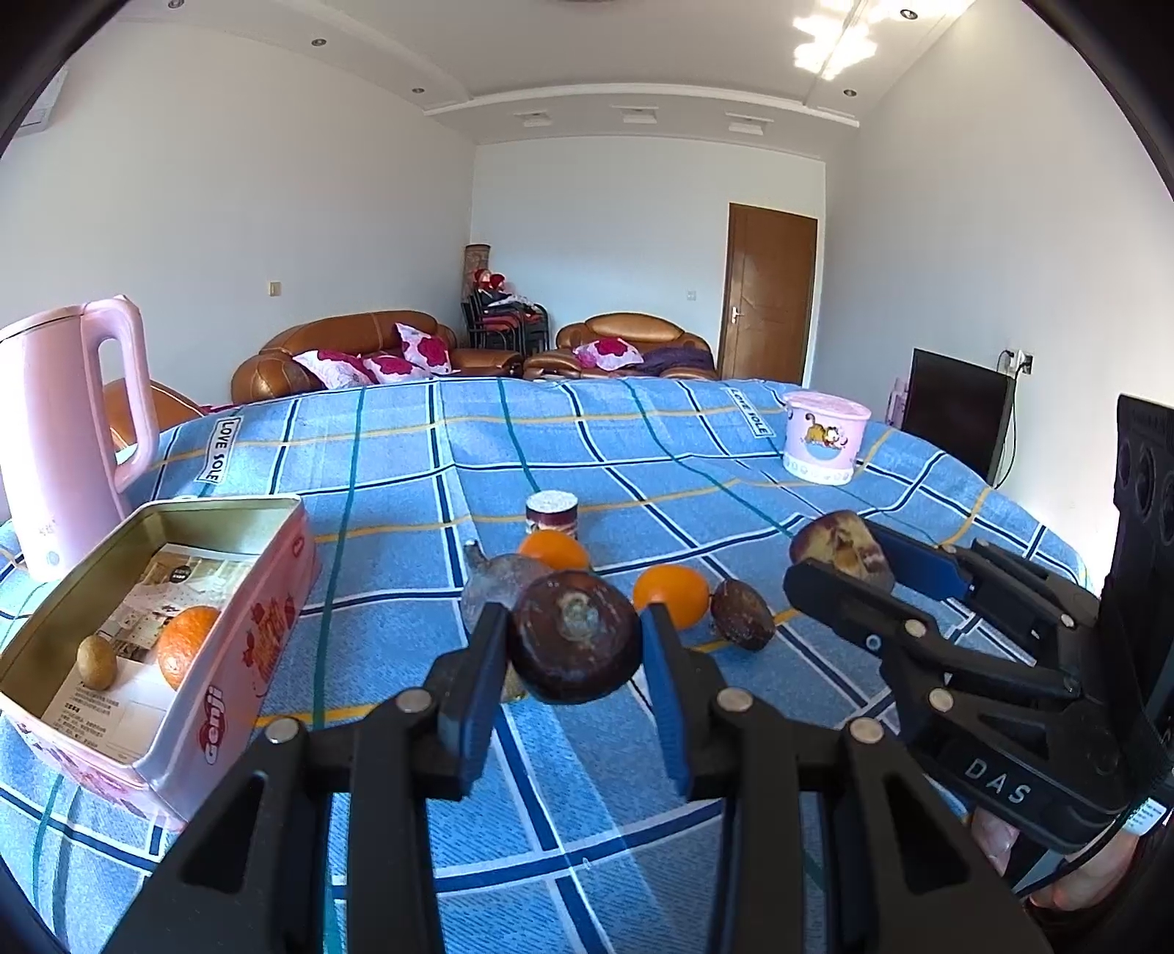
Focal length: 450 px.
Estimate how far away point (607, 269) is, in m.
3.92
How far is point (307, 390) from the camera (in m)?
2.04
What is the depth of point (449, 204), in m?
3.53
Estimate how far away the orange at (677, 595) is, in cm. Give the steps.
Physical span ≈ 3.9 cm
Edges: (638, 578), (707, 609)
Span in pixels = √((707 − 638)² + (609 − 578)²) = 76 px
Distance = focal length × physical span / span in pixels = 450 × 3.9 / 76 = 23.1 cm
